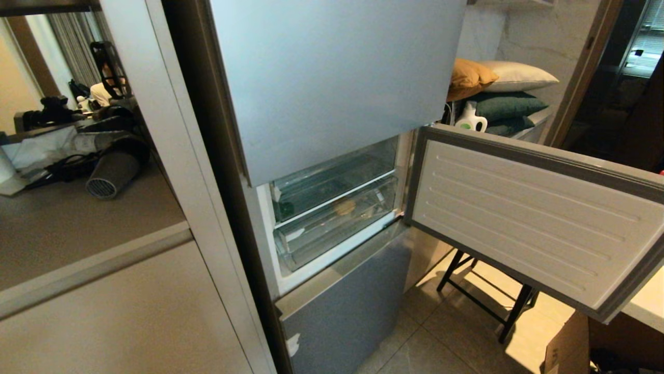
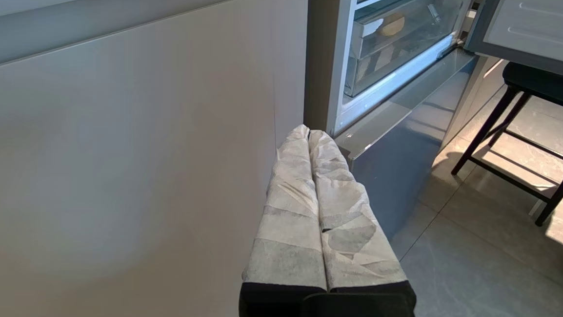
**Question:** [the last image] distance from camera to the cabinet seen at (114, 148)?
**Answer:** 31.2 cm

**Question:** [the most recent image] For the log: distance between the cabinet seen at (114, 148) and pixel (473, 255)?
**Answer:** 140.0 cm

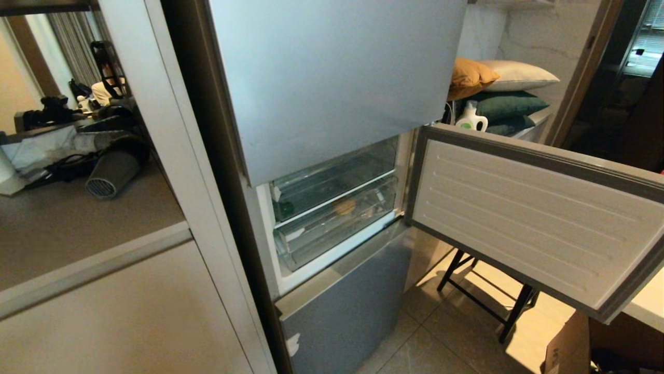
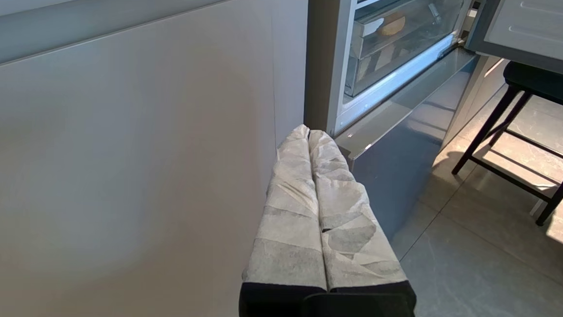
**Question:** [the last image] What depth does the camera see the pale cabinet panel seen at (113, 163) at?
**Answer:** 31.9 cm

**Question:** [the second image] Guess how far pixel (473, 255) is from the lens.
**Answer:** 128.5 cm

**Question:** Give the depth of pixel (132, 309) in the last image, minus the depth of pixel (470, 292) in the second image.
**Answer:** -73.1 cm

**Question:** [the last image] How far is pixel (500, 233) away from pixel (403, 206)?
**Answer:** 56.8 cm

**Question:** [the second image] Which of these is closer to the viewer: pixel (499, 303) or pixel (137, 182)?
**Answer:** pixel (137, 182)

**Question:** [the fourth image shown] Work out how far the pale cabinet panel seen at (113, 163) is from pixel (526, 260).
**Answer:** 152.5 cm

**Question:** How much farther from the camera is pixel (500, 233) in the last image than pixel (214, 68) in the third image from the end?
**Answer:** 99.8 cm

